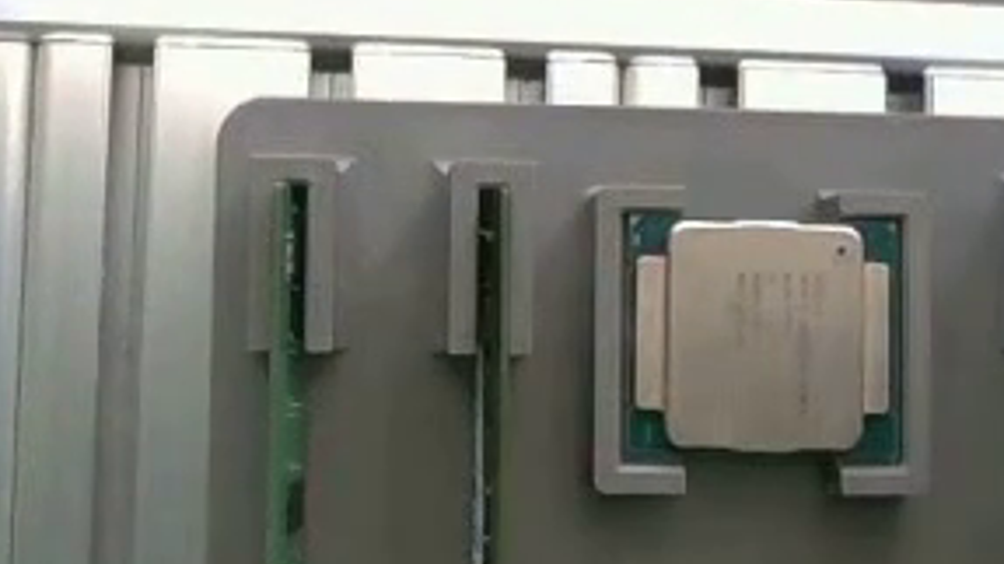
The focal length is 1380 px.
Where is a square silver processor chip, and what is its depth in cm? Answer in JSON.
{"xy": [760, 296], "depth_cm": 26.1}
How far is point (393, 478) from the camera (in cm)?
26.6
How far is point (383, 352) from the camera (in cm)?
26.8
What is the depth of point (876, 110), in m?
0.286
